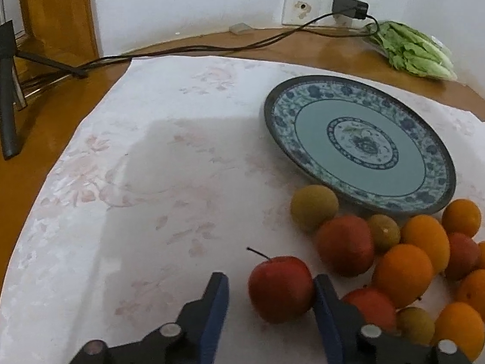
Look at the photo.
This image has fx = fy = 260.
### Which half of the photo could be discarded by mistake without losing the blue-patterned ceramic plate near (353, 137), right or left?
left

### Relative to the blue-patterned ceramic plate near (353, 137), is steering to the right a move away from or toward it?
toward

